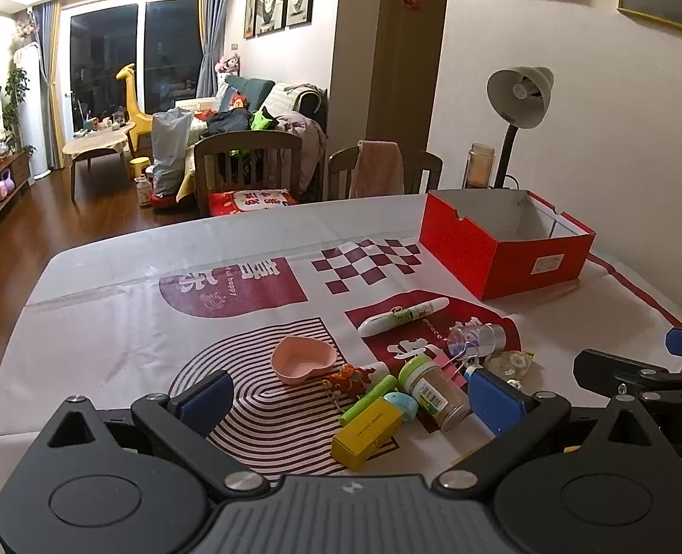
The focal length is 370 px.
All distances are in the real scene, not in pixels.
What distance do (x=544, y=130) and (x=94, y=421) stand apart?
3.874 feet

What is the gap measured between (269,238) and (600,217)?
2.842 ft

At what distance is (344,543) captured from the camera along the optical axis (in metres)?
0.044

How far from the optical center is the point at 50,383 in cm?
33.1

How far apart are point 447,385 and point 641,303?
0.570 m

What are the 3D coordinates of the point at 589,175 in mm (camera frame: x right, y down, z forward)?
(686, -287, 818)

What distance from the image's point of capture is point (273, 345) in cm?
44.0

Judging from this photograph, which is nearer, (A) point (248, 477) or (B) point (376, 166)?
(A) point (248, 477)

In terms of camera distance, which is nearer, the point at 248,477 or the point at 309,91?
the point at 248,477

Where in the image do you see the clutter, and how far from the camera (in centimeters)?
(403, 404), 35.2 centimeters

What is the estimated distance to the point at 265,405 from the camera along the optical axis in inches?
13.77

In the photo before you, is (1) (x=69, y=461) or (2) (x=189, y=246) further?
(2) (x=189, y=246)

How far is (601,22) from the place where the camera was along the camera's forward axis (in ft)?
1.988

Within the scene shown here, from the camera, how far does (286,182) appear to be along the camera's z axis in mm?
1754

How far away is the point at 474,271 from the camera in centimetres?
55.2

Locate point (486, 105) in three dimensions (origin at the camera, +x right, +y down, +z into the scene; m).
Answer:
(0.497, -0.594, 1.088)

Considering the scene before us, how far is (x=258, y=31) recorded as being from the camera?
118.10 inches

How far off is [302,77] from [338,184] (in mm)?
1628
